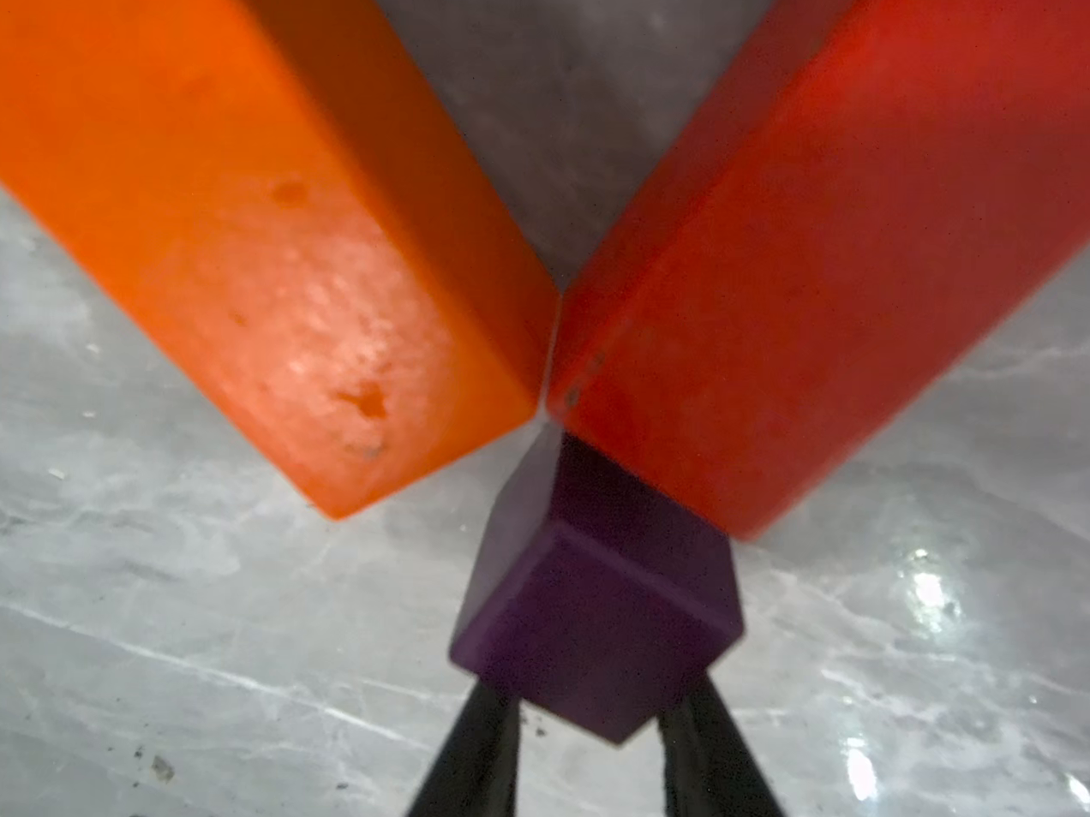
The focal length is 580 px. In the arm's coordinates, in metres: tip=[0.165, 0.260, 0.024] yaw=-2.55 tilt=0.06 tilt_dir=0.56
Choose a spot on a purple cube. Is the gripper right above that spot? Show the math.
Purple cube: pixel (598, 615)
Going straight down, the gripper lands at: (574, 583)
Gap right in the image ~ 0.005 m
Gap up in the image ~ 0.029 m (as if seen from straight overhead; perspective puts the point's pixel below the landing spot)
Image right, in the arm's axes = (cos(yaw), sin(yaw)) = (cos(-2.55), sin(-2.55)) = (-0.830, -0.558)
Image up, in the arm's axes = (-sin(yaw), cos(yaw)) = (0.558, -0.830)
Move = gap right * image right + gap up * image up = 0.005 * (-0.830, -0.558) + 0.029 * (0.558, -0.830) = (0.012, -0.027) m
New position = tip + move = (0.165, 0.260) + (0.012, -0.027) = (0.177, 0.233) m
Distance to move = sqrt(0.012**2 + (-0.027)**2) = 0.030 m
Lined up (within 0.02 m)? 0.030 >= 0.02, so no
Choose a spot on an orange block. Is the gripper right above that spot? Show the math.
Orange block: pixel (118, 8)
Going straight down, the gripper lands at: (574, 583)
Gap right in the image ~ -0.035 m
Gap up in the image ~ 0.091 m
Image right, in the arm's axes = (cos(yaw), sin(yaw)) = (cos(-2.55), sin(-2.55)) = (-0.830, -0.558)
Image up, in the arm's axes = (-sin(yaw), cos(yaw)) = (0.558, -0.830)
Move = gap right * image right + gap up * image up = -0.035 * (-0.830, -0.558) + 0.091 * (0.558, -0.830) = (0.080, -0.056) m
New position = tip + move = (0.165, 0.260) + (0.080, -0.056) = (0.245, 0.204) m
Distance to move = sqrt(0.080**2 + (-0.056)**2) = 0.098 m
Lined up (within 0.02 m)? 0.098 >= 0.02, so no
